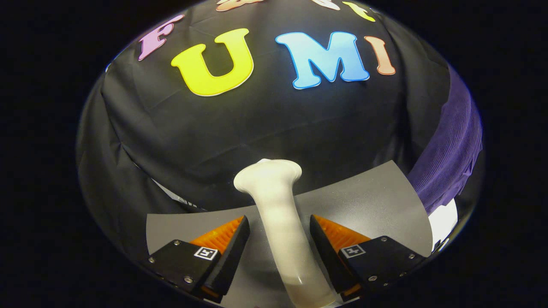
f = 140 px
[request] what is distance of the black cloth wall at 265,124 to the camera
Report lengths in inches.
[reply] 23.6 inches
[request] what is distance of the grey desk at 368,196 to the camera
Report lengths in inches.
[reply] 5.9 inches
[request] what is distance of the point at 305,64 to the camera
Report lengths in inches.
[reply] 16.7 inches
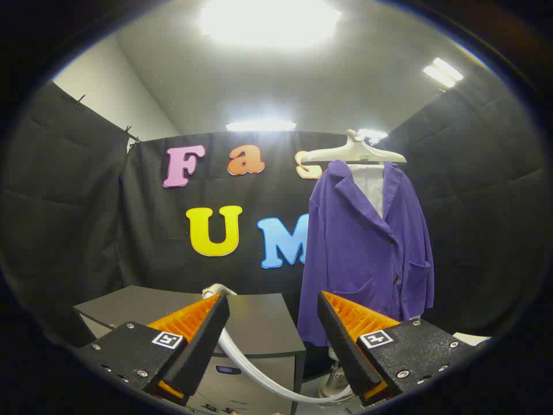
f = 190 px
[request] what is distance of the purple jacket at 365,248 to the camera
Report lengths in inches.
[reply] 17.4 inches
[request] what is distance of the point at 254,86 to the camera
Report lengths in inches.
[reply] 77.9 inches
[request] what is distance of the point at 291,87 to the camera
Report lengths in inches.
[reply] 80.8 inches
